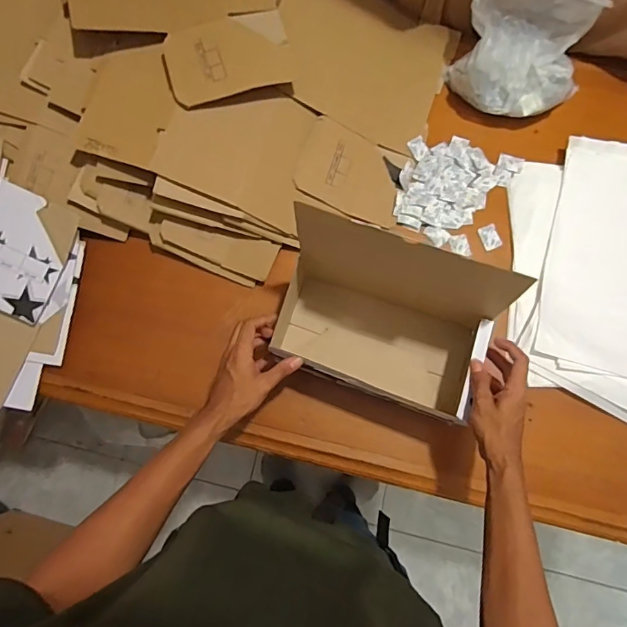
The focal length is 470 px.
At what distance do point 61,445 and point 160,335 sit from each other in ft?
3.417

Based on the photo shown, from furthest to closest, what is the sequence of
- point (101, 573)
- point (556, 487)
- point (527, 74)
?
point (527, 74) → point (556, 487) → point (101, 573)

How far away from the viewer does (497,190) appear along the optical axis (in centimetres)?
79.2

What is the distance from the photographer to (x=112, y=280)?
2.550 ft

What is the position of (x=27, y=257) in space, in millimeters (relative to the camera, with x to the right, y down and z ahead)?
(-446, -88, 732)

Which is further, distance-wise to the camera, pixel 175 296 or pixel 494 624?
pixel 175 296

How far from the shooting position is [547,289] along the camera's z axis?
2.386 ft

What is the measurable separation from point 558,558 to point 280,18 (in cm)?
155.1

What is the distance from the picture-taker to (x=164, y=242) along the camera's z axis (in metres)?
0.764

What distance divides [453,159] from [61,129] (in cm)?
64.7

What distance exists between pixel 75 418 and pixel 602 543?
1653mm

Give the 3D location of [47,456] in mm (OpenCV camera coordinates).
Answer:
(-881, 473, 1555)

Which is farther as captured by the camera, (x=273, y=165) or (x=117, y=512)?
(x=273, y=165)

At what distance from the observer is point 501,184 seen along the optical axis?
796 millimetres

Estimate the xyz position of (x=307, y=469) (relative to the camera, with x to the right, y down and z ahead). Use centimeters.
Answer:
(-1.7, 46.0, 137.9)

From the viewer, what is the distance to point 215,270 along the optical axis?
2.539 ft

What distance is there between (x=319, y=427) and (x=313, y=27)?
64.2 cm

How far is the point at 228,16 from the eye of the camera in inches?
28.82

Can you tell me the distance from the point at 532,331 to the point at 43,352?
0.769 metres

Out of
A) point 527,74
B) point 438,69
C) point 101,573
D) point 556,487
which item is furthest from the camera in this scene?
point 438,69

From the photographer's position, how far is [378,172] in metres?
0.789

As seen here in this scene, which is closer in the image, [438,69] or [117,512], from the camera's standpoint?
[117,512]

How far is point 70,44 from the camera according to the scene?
0.750m
